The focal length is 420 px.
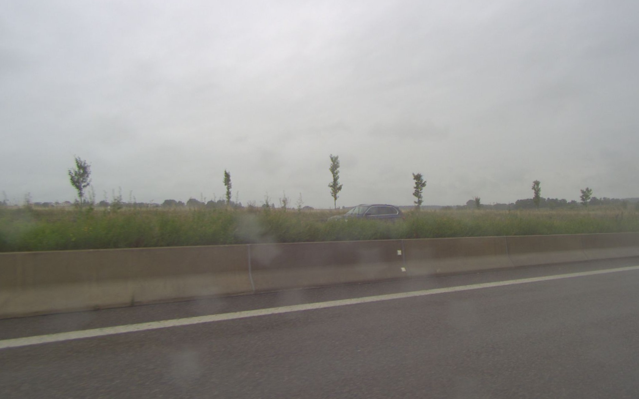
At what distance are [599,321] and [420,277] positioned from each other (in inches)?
137

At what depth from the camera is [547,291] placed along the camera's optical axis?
7492 mm

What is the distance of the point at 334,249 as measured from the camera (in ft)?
26.7

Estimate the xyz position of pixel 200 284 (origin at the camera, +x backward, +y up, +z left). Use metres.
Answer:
(-6.53, -1.29, 1.89)

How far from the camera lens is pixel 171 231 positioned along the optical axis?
6832 mm

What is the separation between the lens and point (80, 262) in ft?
19.1

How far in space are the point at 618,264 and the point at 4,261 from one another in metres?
13.4

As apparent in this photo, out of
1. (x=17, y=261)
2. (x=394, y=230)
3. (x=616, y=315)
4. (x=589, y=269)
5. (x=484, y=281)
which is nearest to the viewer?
(x=17, y=261)

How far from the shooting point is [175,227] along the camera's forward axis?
6919mm

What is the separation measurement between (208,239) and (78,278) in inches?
79.7

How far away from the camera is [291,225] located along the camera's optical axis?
8.00 metres

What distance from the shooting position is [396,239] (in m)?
8.89

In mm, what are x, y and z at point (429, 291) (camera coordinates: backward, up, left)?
(-7250, -1546, -1899)

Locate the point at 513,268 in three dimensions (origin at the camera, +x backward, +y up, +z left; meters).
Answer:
(-9.98, -1.57, -4.63)

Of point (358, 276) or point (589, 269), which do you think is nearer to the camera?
point (358, 276)

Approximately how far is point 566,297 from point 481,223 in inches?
157

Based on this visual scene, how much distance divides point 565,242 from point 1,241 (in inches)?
520

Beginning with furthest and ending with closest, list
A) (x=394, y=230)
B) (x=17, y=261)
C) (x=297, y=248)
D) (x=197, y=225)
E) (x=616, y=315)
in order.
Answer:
(x=394, y=230) → (x=297, y=248) → (x=197, y=225) → (x=616, y=315) → (x=17, y=261)

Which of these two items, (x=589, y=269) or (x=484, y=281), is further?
(x=589, y=269)

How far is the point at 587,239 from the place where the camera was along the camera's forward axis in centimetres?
1296

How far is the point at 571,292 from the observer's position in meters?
7.36

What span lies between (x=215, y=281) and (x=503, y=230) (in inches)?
320

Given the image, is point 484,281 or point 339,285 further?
point 484,281
